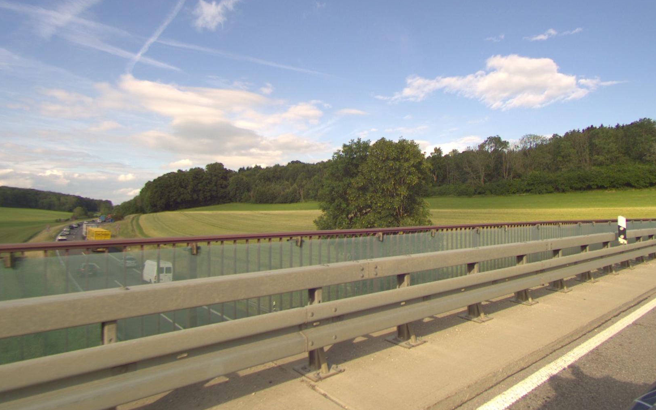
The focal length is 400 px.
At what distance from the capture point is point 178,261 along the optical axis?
55.7m

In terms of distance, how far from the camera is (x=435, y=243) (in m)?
5.85

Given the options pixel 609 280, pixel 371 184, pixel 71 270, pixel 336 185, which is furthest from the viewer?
pixel 71 270

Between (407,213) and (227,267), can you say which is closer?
(407,213)

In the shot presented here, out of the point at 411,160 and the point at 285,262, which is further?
the point at 285,262

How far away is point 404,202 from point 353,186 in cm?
450

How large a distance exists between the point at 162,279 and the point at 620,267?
132ft

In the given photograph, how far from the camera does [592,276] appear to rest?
746cm

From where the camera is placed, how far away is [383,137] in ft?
111

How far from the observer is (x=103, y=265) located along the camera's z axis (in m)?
56.9

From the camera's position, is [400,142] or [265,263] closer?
[400,142]

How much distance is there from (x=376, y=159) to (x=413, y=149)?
10.7 feet

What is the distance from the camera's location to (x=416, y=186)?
38096mm

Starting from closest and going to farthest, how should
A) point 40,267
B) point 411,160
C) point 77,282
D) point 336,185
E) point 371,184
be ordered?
1. point 411,160
2. point 336,185
3. point 371,184
4. point 77,282
5. point 40,267

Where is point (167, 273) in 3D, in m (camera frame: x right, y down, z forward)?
(-16.58, 6.84, 41.68)

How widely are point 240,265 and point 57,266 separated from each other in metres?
22.6

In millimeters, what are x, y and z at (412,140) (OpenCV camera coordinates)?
(7393, -5424, 34995)

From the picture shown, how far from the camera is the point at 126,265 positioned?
179 feet

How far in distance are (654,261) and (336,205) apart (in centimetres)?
2552

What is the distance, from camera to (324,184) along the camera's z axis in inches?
1364

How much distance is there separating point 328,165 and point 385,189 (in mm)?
7073

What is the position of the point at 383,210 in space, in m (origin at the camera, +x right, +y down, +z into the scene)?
(4.38, 0.44, 31.70)

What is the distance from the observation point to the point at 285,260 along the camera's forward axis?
56.0 metres
